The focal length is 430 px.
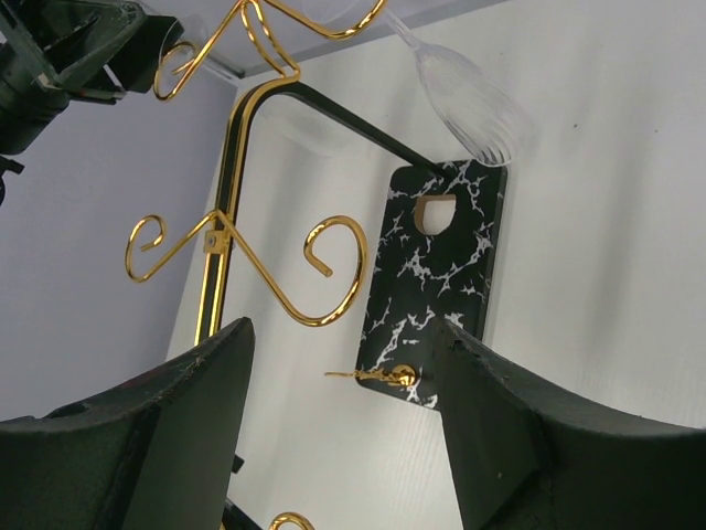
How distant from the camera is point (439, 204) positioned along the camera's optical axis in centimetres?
48.2

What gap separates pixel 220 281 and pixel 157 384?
7.54 inches

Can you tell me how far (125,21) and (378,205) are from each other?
33.1 cm

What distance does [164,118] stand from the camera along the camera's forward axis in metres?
0.829

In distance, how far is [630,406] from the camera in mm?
339

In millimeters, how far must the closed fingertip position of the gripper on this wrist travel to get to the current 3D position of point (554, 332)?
304

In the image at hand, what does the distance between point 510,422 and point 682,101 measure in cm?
41.1

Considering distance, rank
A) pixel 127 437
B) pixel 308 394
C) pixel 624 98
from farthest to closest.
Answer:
pixel 308 394, pixel 624 98, pixel 127 437

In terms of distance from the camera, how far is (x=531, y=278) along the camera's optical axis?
0.410m

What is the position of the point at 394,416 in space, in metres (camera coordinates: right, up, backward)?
(0.046, -0.163, -0.476)

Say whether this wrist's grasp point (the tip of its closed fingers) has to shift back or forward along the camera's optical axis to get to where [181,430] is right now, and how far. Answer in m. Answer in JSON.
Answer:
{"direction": "back", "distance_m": 0.065}

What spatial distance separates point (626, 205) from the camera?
37.0 cm

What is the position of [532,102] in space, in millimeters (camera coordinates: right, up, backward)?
(187, 173, -447)

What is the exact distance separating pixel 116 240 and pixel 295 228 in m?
0.375

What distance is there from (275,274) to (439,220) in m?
0.289

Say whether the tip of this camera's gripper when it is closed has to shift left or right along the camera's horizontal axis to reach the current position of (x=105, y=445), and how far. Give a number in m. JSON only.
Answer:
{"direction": "left", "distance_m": 0.030}

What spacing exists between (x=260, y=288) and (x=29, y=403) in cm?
45.2

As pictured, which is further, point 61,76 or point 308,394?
point 308,394

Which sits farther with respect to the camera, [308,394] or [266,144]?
[266,144]

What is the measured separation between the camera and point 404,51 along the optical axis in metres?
0.583

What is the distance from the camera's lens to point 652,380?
33.4 centimetres

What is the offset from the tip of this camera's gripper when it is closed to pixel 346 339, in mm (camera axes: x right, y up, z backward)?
(-4, -68, -393)

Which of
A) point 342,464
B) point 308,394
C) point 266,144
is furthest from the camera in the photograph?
point 266,144

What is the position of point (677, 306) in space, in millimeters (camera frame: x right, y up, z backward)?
(253, -29, -333)

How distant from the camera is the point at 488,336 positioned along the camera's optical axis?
1.392ft

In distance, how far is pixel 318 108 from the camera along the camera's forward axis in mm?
333

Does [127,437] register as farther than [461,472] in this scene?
No
